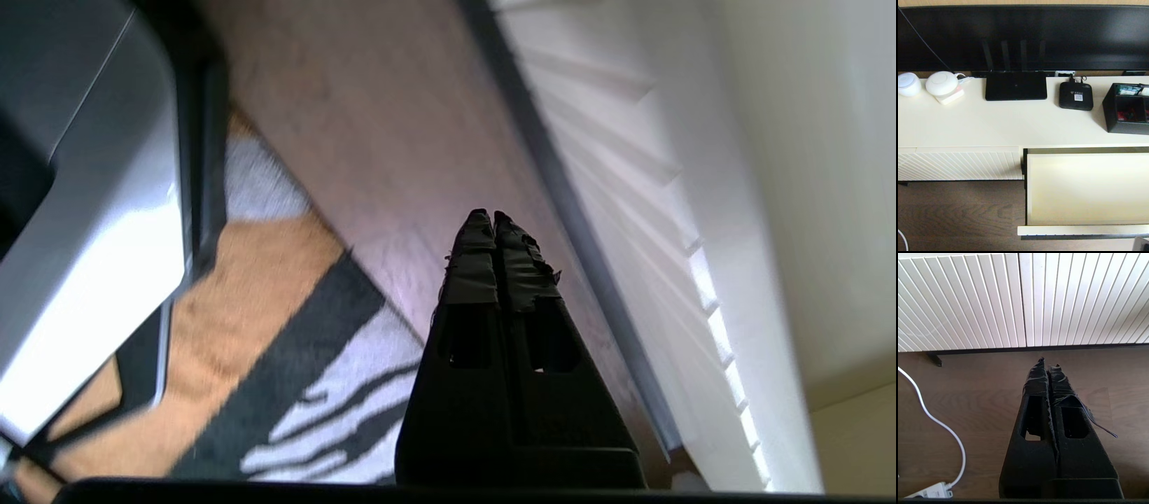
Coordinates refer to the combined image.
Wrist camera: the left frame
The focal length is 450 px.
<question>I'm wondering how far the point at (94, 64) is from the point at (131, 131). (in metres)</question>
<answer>Close to 0.035 metres.</answer>
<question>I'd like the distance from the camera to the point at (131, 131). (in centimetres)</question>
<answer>Its depth is about 24.5 centimetres.</answer>
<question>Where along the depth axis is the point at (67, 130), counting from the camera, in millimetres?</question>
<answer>It's about 242 millimetres away.</answer>
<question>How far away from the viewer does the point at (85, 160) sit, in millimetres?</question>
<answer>About 250 millimetres from the camera.</answer>
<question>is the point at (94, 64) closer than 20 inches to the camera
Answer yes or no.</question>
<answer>Yes</answer>
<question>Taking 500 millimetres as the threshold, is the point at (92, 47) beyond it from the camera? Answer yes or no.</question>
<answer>No</answer>
